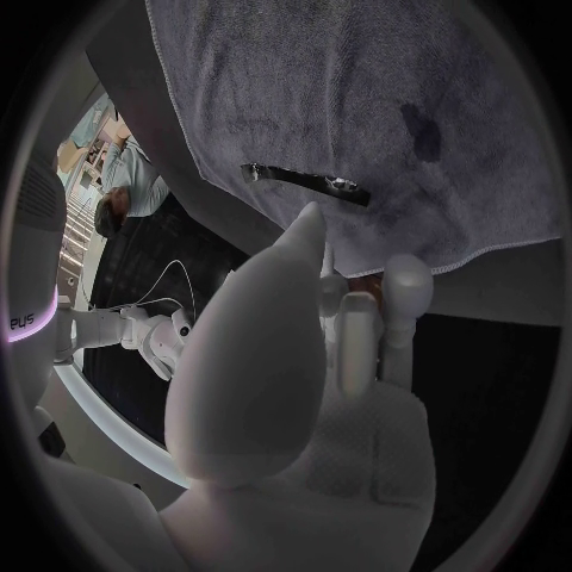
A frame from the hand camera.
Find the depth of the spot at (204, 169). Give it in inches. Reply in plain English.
The spot at (204, 169) appears at a camera distance of 7.8 in.
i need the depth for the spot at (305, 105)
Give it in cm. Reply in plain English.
The estimated depth of the spot at (305, 105) from the camera is 7.7 cm.
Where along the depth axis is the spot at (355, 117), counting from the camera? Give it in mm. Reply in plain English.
The distance from the camera to the spot at (355, 117) is 69 mm.
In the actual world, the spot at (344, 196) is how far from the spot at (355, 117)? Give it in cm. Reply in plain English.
Measured in 3D, the distance from the spot at (344, 196) to the spot at (355, 117) is 5.9 cm.
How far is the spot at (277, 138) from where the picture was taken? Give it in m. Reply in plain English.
The range from the camera to the spot at (277, 138) is 0.112 m.
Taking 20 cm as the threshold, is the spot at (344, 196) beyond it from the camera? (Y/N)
N
